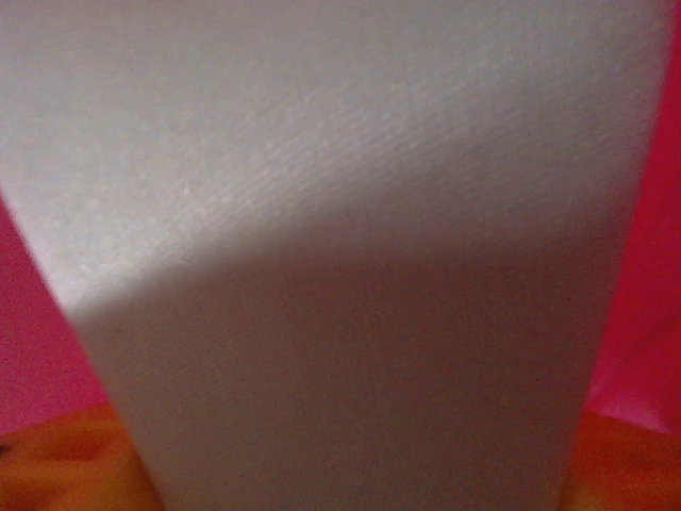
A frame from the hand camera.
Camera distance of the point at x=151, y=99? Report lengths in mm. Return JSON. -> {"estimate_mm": 48}
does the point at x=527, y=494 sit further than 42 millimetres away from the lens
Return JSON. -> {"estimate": true}
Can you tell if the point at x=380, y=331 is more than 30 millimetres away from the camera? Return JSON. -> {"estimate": true}
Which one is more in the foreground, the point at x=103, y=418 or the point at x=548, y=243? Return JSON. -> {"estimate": "point at x=548, y=243"}
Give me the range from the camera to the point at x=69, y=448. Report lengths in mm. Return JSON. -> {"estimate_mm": 71}
